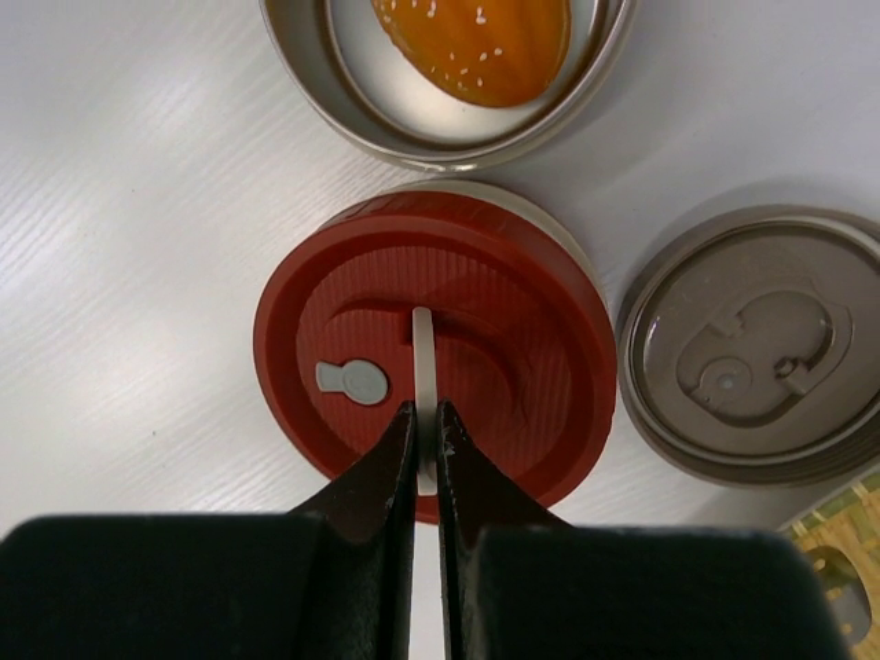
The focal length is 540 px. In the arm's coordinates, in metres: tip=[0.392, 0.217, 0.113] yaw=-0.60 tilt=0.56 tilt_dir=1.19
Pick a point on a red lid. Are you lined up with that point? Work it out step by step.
Red lid: pixel (524, 336)
Where the gripper would land: (431, 392)
Error right in the image ≈ 0.026 m
Error up in the image ≈ 0.020 m
Image right, in the arm's axes = (cos(yaw), sin(yaw)) = (cos(-0.60), sin(-0.60)) = (0.825, -0.565)
Image up, in the arm's axes = (-sin(yaw), cos(yaw)) = (0.565, 0.825)
Move = error right × image right + error up × image up = 0.026 × (0.825, -0.565) + 0.020 × (0.565, 0.825) = (0.033, 0.002) m
New position = tip + move = (0.392, 0.217) + (0.033, 0.002) = (0.425, 0.219) m
Length of the move = √(0.033² + 0.002²) = 0.033 m
Lined up (within 0.02 m)? 0.033 ≥ 0.02, so no
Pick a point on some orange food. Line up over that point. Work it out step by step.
Orange food: pixel (492, 54)
Where the gripper would land: (431, 392)
Error right in the image ≈ 0.014 m
Error up in the image ≈ 0.095 m
Image right, in the arm's axes = (cos(yaw), sin(yaw)) = (cos(-0.60), sin(-0.60)) = (0.825, -0.565)
Image up, in the arm's axes = (-sin(yaw), cos(yaw)) = (0.565, 0.825)
Move = error right × image right + error up × image up = 0.014 × (0.825, -0.565) + 0.095 × (0.565, 0.825) = (0.065, 0.070) m
New position = tip + move = (0.392, 0.217) + (0.065, 0.070) = (0.457, 0.287) m
Length of the move = √(0.065² + 0.070²) = 0.096 m
Lined up already (within 0.02 m)? 0.096 ≥ 0.02, so no
